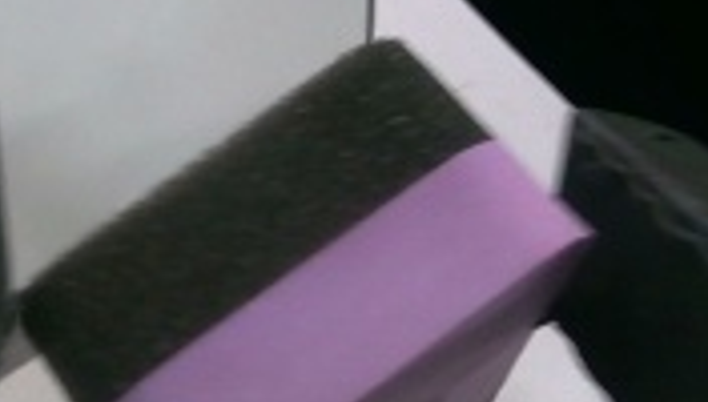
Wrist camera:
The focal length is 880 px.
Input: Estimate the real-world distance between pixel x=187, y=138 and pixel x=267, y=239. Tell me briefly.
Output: 5.9 inches
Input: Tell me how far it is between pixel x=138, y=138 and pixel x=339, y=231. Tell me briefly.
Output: 5.4 inches
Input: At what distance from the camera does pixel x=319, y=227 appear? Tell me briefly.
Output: Approximately 3.2 inches.
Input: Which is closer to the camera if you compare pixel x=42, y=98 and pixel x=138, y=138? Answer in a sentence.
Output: It's pixel x=42, y=98.
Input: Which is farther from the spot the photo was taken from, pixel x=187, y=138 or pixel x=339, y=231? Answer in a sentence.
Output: Pixel x=187, y=138 sits farther back.
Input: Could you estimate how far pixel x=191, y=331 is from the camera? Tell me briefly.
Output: 3.0 inches.
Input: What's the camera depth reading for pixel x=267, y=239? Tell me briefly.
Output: Roughly 3.2 inches from the viewpoint.
